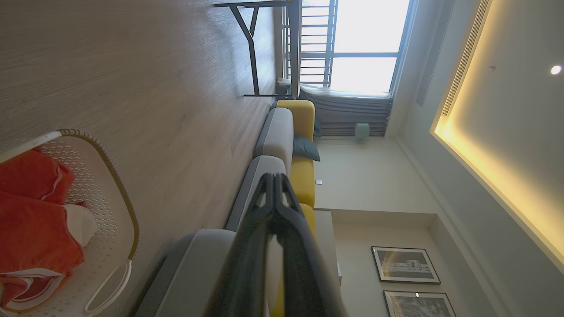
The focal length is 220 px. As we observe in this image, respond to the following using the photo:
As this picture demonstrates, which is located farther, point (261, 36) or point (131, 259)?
point (261, 36)

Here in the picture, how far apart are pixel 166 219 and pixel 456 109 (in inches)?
134.62

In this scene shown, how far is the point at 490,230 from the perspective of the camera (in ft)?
6.634

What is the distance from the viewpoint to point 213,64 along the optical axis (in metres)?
1.200

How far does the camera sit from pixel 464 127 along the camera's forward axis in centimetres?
256.0

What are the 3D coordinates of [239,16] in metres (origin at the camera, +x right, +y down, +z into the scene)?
(-0.238, -0.809, 1.282)

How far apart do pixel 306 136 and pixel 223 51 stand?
212.5 cm

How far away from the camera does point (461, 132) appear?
102.88 inches

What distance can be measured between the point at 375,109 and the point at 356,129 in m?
0.483

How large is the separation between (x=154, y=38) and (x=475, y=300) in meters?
3.135

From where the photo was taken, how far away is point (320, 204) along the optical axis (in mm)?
2746

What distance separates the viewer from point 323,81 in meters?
4.102

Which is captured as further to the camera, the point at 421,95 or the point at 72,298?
the point at 421,95

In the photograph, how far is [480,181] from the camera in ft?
7.002

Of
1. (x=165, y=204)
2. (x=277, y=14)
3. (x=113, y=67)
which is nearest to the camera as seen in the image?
(x=113, y=67)

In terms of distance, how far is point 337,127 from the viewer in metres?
4.218

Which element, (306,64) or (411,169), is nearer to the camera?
(411,169)

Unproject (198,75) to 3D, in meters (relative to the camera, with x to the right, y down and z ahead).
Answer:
(-0.392, -0.370, 1.039)

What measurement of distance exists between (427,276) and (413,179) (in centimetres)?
136.3

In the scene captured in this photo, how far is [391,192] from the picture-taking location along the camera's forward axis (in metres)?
2.948

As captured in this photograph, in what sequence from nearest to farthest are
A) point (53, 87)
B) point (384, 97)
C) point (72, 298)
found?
point (72, 298)
point (53, 87)
point (384, 97)

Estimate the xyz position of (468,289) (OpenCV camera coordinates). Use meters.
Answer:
(1.870, 1.364, 2.017)

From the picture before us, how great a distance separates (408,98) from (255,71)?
10.372 feet
